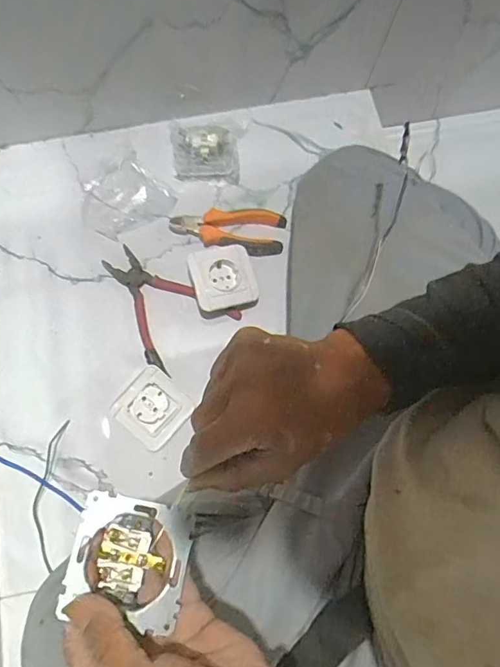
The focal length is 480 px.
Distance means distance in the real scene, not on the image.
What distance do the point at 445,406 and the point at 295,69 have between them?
55.7 centimetres

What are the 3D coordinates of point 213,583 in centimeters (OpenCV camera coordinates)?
(-3.3, 21.7, 42.7)

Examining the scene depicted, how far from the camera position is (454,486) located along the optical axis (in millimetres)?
328

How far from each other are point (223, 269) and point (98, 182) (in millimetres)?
229

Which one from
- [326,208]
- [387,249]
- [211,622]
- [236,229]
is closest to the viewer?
[211,622]

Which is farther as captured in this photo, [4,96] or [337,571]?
[4,96]

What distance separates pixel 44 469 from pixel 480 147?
2.839 feet

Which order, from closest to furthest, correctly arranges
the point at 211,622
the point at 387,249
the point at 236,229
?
the point at 211,622 → the point at 387,249 → the point at 236,229

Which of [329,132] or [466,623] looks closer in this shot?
[466,623]

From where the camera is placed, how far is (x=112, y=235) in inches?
25.21

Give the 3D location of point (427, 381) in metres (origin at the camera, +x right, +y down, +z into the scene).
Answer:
(0.124, 0.033, 0.347)

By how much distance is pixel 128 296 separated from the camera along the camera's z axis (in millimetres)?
623

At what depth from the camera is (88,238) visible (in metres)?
0.644

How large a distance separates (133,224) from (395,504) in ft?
1.564

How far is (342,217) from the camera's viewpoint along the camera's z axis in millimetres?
528

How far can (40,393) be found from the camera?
0.588 m

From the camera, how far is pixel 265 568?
428mm

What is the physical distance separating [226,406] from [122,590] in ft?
0.455

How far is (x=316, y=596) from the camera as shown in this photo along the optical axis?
410mm

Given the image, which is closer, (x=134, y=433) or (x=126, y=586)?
(x=126, y=586)

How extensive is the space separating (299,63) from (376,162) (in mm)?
233

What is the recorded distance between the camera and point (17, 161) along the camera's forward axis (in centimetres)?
66.1

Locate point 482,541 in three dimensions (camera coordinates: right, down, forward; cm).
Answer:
(13.3, 11.9, 29.0)
